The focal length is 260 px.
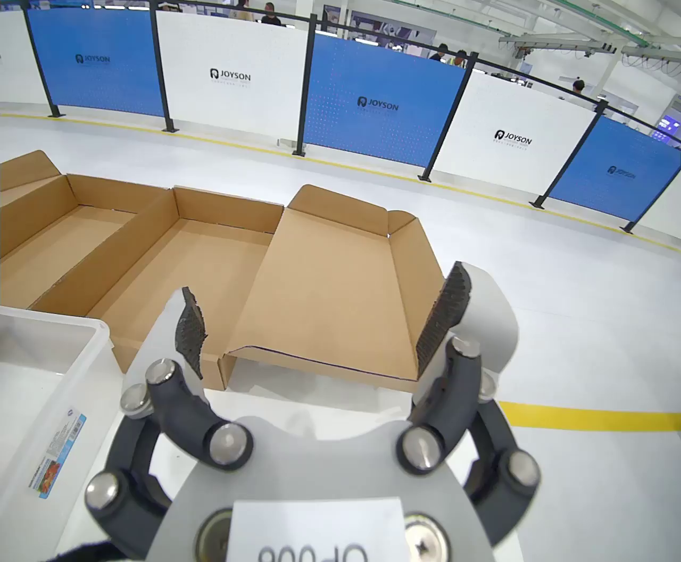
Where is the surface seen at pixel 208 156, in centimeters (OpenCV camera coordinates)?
(-109.5, -108.7, 234.6)

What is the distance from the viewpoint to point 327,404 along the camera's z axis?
11.20 inches

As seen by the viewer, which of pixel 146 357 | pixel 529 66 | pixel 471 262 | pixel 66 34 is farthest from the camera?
pixel 529 66

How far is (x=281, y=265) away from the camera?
14.11 inches

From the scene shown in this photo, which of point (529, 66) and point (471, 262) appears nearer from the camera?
point (471, 262)

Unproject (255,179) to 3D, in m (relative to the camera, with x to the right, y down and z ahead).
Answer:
(-0.605, -0.789, 2.149)

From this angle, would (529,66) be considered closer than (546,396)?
No

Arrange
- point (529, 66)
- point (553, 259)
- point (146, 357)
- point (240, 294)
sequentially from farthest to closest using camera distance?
point (529, 66)
point (553, 259)
point (240, 294)
point (146, 357)

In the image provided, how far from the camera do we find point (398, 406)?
0.963 ft

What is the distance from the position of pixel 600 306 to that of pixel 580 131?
1996 millimetres

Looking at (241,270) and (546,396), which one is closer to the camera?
(241,270)

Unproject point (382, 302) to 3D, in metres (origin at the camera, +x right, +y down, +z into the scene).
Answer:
(0.077, 0.041, 0.358)

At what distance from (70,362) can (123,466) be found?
0.894ft

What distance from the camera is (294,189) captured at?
2138 mm

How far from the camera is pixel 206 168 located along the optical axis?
216.4cm

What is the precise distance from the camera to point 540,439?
34.90 inches

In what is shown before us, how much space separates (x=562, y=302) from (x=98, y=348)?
2191mm

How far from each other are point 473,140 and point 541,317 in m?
2.059

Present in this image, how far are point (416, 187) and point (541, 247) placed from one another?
1244 millimetres

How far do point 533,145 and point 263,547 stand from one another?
11.879 feet

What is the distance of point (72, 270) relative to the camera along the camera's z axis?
0.969 feet

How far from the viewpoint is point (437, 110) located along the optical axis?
2.411 meters

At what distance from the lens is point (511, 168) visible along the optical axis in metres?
2.731
